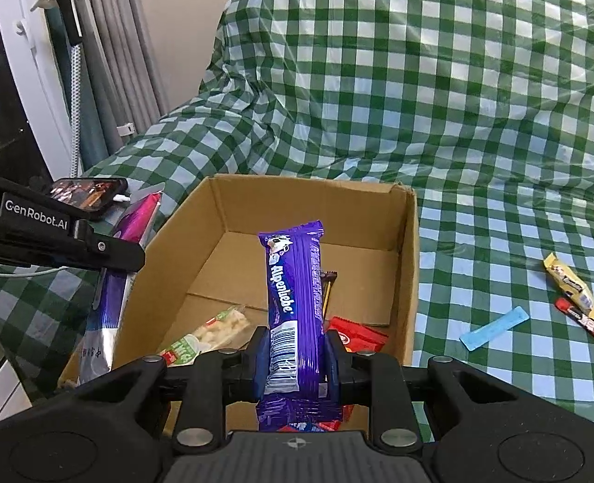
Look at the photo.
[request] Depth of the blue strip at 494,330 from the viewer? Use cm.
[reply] 37 cm
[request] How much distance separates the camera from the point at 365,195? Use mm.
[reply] 426 mm
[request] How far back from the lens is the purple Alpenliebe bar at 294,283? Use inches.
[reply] 6 in
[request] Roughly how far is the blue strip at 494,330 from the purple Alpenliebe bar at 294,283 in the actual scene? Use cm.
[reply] 35 cm
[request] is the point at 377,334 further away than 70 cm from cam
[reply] no
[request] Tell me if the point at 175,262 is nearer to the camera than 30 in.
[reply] yes
